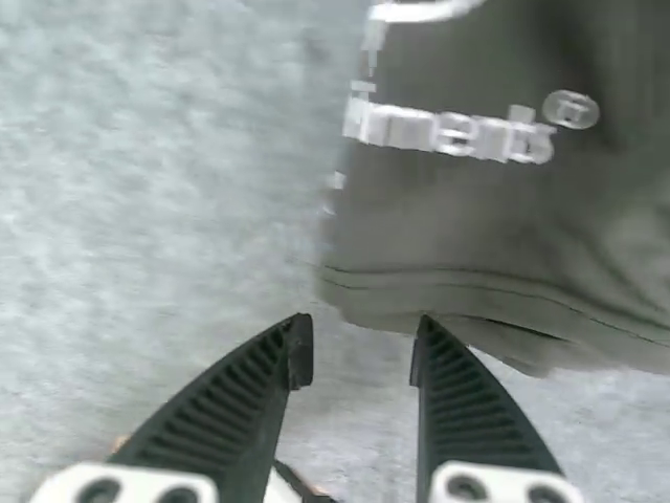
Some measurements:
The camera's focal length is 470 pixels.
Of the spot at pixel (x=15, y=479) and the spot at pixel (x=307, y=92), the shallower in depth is the spot at pixel (x=307, y=92).
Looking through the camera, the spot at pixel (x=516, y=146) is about 165 millimeters away.
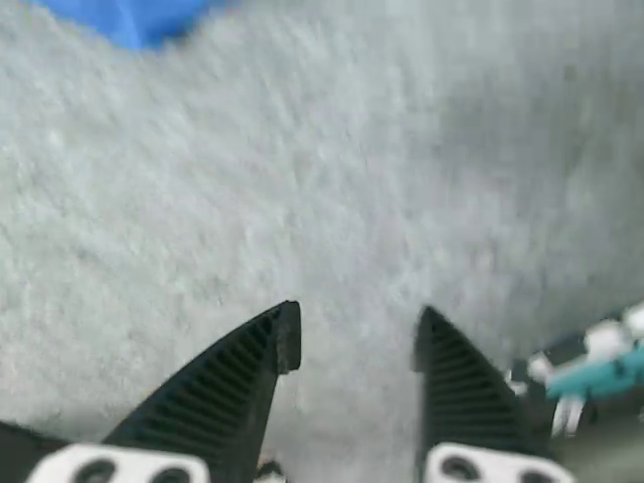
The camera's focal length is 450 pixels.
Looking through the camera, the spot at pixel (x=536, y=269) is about 208 millimeters away.
